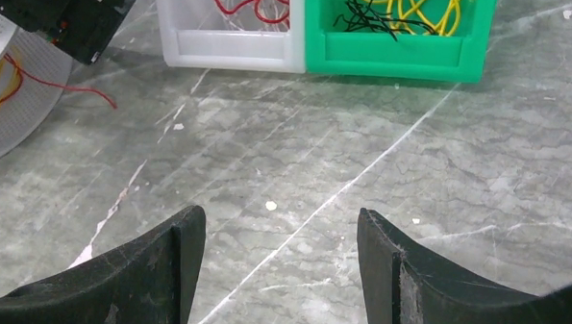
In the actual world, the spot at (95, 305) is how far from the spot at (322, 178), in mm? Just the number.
231

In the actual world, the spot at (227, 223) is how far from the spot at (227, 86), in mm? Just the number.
124

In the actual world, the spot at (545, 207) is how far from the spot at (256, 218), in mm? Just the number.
185

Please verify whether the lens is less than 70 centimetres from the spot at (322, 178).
yes

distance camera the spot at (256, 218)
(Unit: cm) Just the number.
29.3

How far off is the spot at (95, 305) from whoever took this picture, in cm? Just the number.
7.2

